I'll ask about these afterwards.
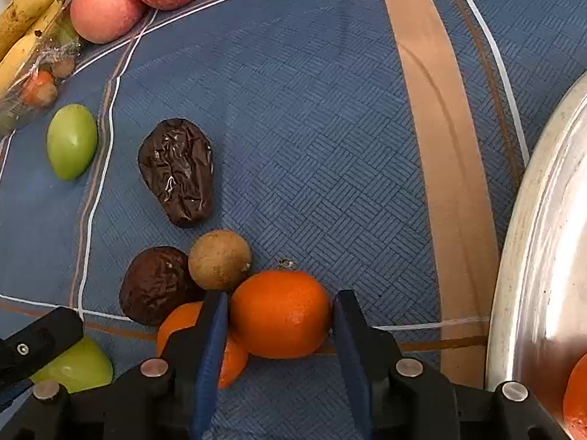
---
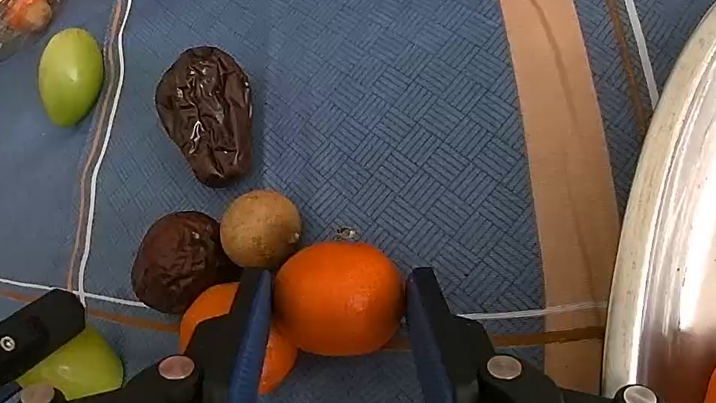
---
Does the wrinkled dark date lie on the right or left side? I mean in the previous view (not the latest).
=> left
